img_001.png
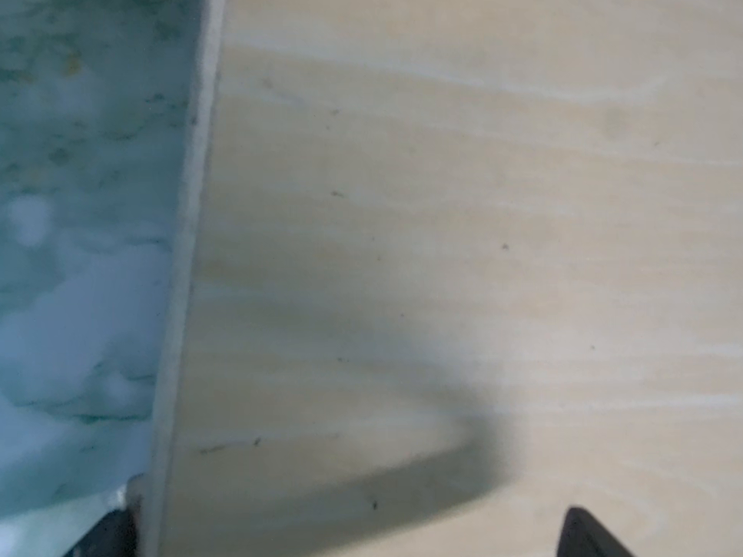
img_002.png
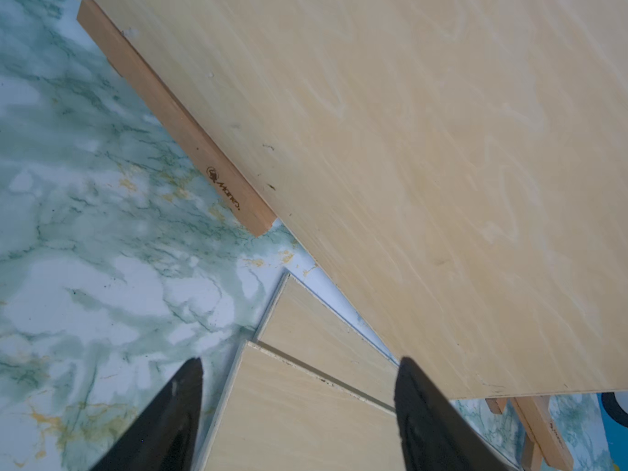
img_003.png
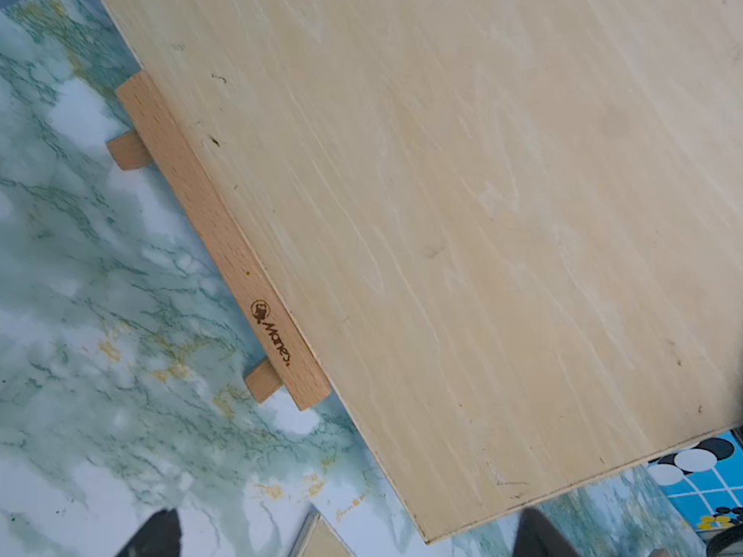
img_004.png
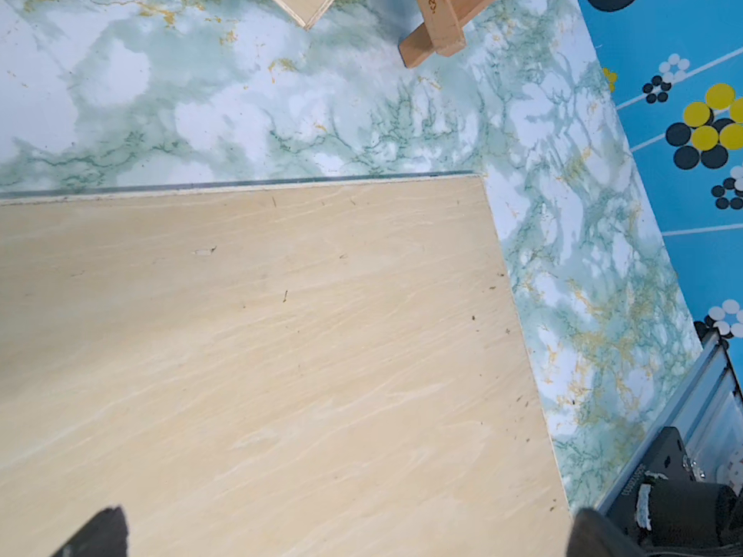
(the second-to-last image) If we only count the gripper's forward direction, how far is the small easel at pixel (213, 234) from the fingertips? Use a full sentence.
Counting only the direction the gripper points, the small easel at pixel (213, 234) is ahead of the jaw tips by 8.1 inches.
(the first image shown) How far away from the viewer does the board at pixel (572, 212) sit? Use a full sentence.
From where the picture was taken, the board at pixel (572, 212) is about 4.2 inches away.
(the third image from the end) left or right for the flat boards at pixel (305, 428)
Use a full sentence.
The lateral correction needed for the flat boards at pixel (305, 428) is to the right.
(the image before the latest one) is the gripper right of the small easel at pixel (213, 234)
Yes
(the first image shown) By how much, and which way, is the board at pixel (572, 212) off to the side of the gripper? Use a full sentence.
The lateral move that lines the hand up with the board at pixel (572, 212) is 1.9 inches to the right.
